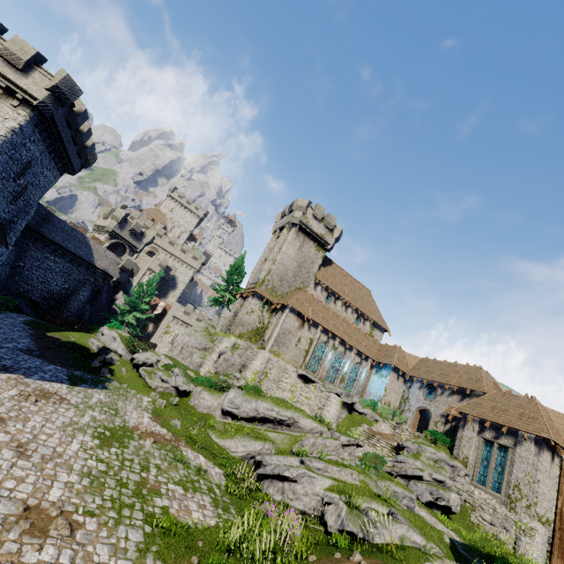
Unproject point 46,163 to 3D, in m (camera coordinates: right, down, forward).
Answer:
(-20.04, -10.07, 23.97)

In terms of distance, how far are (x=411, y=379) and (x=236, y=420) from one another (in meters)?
25.3

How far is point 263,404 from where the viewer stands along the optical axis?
18.8m

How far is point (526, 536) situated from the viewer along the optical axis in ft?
61.1

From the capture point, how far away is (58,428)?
32.6 ft

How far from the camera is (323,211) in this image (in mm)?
38250

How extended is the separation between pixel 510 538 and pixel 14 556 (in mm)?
27622

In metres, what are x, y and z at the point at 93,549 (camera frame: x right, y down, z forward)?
(-3.97, 5.65, 5.96)

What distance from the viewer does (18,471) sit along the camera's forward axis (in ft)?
23.2

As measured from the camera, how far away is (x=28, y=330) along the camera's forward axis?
23250 mm

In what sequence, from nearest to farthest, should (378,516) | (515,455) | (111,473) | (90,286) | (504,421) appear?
1. (111,473)
2. (378,516)
3. (515,455)
4. (504,421)
5. (90,286)

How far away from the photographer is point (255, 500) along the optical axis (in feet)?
38.0

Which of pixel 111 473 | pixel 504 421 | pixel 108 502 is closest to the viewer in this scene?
pixel 108 502

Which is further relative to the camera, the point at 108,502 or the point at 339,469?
the point at 339,469

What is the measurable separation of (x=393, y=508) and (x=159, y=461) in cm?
962

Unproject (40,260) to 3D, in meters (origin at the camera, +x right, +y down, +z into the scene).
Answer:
(-27.64, -2.47, 32.22)

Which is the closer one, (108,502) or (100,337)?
(108,502)

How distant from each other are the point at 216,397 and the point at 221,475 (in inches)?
301

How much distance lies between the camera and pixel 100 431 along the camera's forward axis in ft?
37.0

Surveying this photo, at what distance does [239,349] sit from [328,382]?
37.8 ft

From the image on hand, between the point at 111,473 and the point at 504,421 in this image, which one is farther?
the point at 504,421

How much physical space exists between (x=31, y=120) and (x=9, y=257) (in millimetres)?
17387

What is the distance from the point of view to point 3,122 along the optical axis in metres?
18.5
